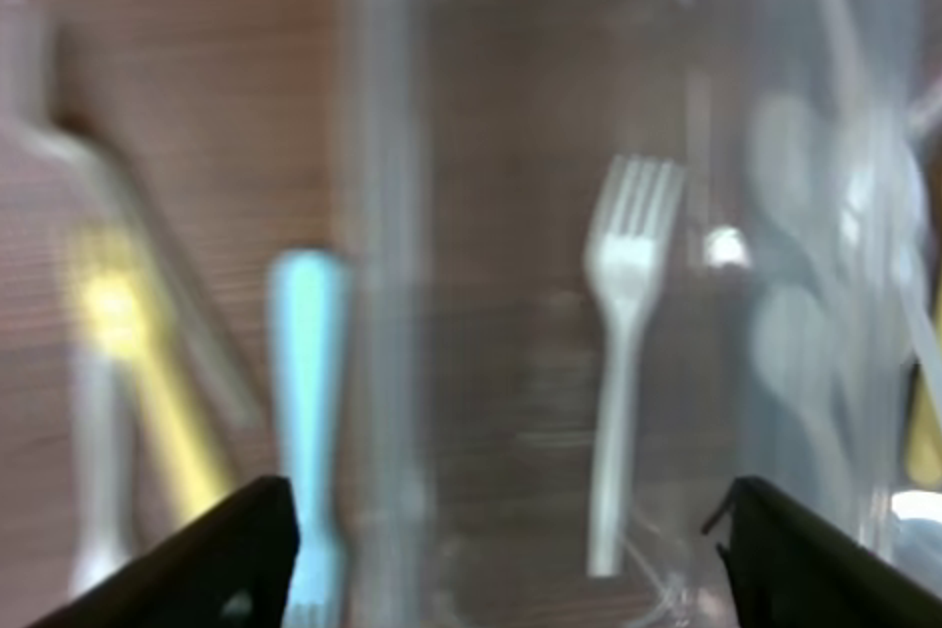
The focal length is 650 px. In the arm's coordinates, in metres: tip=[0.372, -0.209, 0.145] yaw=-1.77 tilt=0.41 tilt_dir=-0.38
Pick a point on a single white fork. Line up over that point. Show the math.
Single white fork: pixel (621, 357)
Spot straight below the gripper: (481, 341)
Offset right in the image ≈ 0.056 m
Offset up in the image ≈ -0.007 m
Image right, in the arm's axes = (cos(yaw), sin(yaw)) = (cos(-1.77), sin(-1.77)) = (-0.198, -0.980)
Image up, in the arm's axes = (-sin(yaw), cos(yaw)) = (0.980, -0.198)
Move = offset right × image right + offset up × image up = 0.056 × (-0.198, -0.980) + (-0.007) × (0.980, -0.198) = (-0.018, -0.053) m
New position = tip + move = (0.372, -0.209) + (-0.018, -0.053) = (0.354, -0.262) m
Distance to move = √((-0.018)² + (-0.053)²) = 0.056 m
Lined up before moving (within 0.02 m)? 0.056 ≥ 0.02, so no
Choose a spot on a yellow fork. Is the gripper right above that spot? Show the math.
Yellow fork: pixel (139, 357)
Spot straight below the gripper: (481, 341)
Offset right in the image ≈ -0.130 m
Offset up in the image ≈ -0.006 m
Image right, in the arm's axes = (cos(yaw), sin(yaw)) = (cos(-1.77), sin(-1.77)) = (-0.198, -0.980)
Image up, in the arm's axes = (-sin(yaw), cos(yaw)) = (0.980, -0.198)
Move = offset right × image right + offset up × image up = -0.130 × (-0.198, -0.980) + (-0.006) × (0.980, -0.198) = (0.020, 0.129) m
New position = tip + move = (0.372, -0.209) + (0.020, 0.129) = (0.392, -0.080) m
Distance to move = √(0.020² + 0.129²) = 0.131 m
Lined up (within 0.02 m)? 0.131 ≥ 0.02, so no
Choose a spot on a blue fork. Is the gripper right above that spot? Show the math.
Blue fork: pixel (309, 415)
Spot straight below the gripper: (481, 341)
Offset right in the image ≈ -0.067 m
Offset up in the image ≈ -0.029 m
Image right, in the arm's axes = (cos(yaw), sin(yaw)) = (cos(-1.77), sin(-1.77)) = (-0.198, -0.980)
Image up, in the arm's axes = (-sin(yaw), cos(yaw)) = (0.980, -0.198)
Move = offset right × image right + offset up × image up = -0.067 × (-0.198, -0.980) + (-0.029) × (0.980, -0.198) = (-0.015, 0.071) m
New position = tip + move = (0.372, -0.209) + (-0.015, 0.071) = (0.357, -0.138) m
Distance to move = √((-0.015)² + 0.071²) = 0.073 m
Lined up (within 0.02 m)? 0.073 ≥ 0.02, so no
